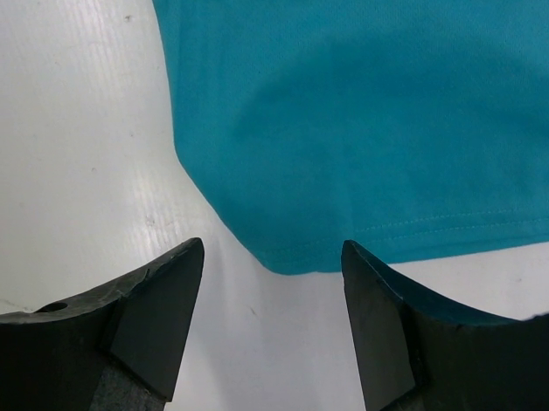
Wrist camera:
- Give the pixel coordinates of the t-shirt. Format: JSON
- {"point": [364, 110]}
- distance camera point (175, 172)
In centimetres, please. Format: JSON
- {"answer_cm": 18.0}
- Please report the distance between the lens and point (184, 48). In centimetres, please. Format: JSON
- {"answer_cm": 15.9}
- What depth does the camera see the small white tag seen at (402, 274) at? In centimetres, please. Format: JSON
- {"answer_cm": null}
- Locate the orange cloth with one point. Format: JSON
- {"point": null}
